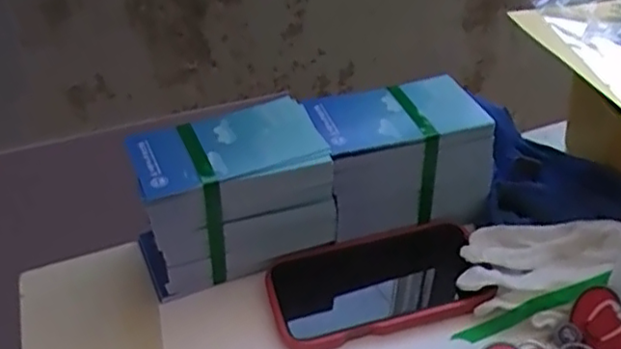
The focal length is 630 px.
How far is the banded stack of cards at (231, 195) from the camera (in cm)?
49.5
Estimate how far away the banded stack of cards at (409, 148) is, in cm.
53.0
